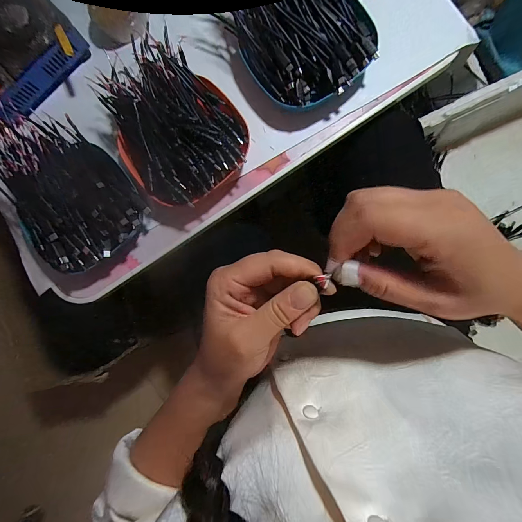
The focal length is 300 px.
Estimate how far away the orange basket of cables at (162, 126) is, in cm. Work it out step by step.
Endpoints: (131, 40), (241, 169)
Real span ~ 19.4 cm
Apparent span = sqrt((241 - 131)**2 + (169 - 40)**2) = 170 px
Depth = focal length * real span / apparent span = 300 * 19.4 / 170 = 34.2 cm
